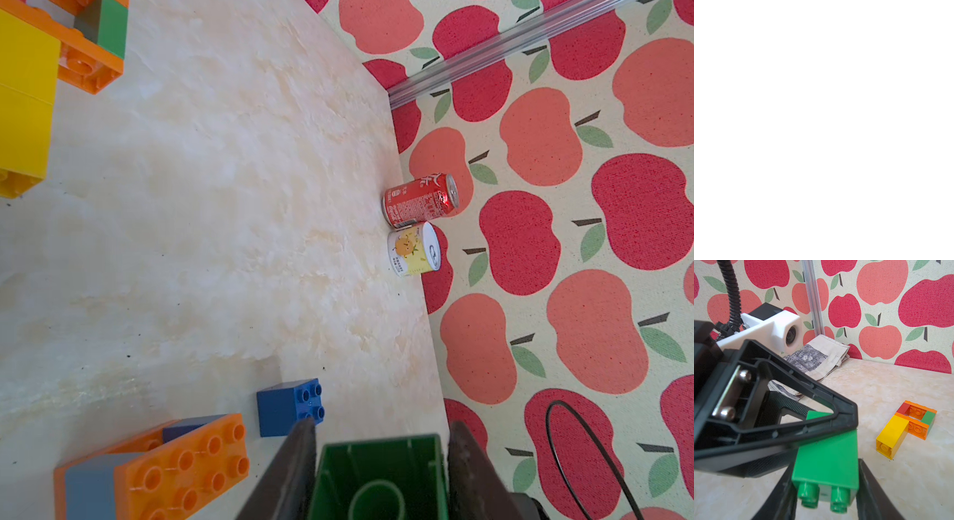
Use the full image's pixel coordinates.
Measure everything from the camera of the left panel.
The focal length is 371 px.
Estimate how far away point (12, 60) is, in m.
0.179
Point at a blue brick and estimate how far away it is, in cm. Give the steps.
Location: (288, 410)
Opposite edges: (258, 413), (322, 403)
Size in the image = √((322 - 258)² + (413 - 403)²) = 65 px
Real size ≈ 4.9 cm
Depth = focal length · real size / size in the image = 371 · 4.9 / 65 = 28.0 cm
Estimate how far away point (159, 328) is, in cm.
24.2
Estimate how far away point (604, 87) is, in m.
0.686
